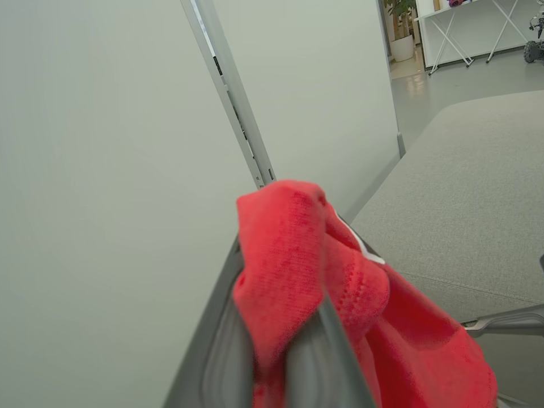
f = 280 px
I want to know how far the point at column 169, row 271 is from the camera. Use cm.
About 61.2 cm.
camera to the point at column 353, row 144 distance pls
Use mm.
I'd say 1145 mm.
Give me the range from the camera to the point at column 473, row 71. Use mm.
Roughly 3141 mm.
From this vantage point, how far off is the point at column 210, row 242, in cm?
The depth is 68.9 cm.
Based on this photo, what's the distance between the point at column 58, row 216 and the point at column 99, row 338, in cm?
Close to 24.8 cm.
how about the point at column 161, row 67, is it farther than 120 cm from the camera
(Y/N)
N
